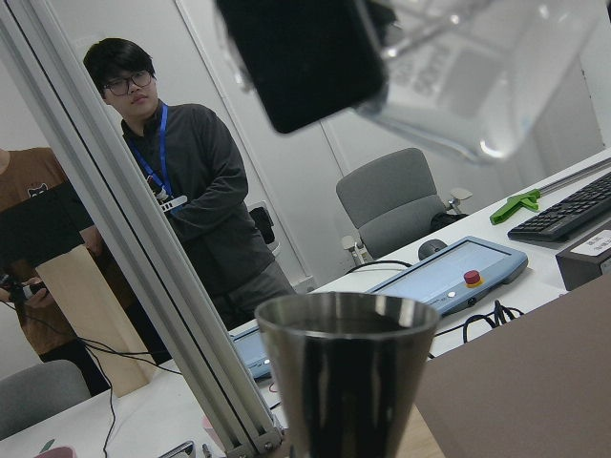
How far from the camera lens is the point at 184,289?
0.480 meters

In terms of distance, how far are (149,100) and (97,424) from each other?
0.932m

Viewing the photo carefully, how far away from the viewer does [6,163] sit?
1474 mm

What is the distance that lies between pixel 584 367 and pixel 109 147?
524 millimetres

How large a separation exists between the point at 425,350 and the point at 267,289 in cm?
131.1

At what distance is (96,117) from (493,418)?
489mm

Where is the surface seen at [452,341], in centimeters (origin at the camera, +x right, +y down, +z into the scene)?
(24.5, 18.3, 74.3)

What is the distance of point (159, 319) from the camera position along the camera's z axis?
0.484 metres

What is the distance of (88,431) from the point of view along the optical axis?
1.048 metres

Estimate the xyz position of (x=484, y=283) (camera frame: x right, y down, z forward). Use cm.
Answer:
(32.9, 9.6, 82.0)

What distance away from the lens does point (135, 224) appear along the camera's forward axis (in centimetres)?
46.1

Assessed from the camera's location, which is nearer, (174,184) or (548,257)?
(548,257)

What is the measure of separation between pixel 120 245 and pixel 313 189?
6.596 feet

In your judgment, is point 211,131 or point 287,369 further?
point 211,131

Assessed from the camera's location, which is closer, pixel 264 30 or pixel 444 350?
pixel 264 30

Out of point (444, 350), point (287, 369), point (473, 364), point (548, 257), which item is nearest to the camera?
point (287, 369)

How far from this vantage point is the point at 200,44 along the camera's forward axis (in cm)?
223.1

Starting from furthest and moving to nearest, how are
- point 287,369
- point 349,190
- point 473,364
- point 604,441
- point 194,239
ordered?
point 349,190, point 194,239, point 473,364, point 604,441, point 287,369

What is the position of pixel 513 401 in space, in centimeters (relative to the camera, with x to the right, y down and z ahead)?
(20.6, 16.9, 44.2)

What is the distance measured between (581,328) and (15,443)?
136.4 centimetres

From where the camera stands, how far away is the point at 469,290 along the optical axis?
82.3 cm

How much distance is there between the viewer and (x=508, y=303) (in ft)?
2.555

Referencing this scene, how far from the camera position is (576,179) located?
1158mm
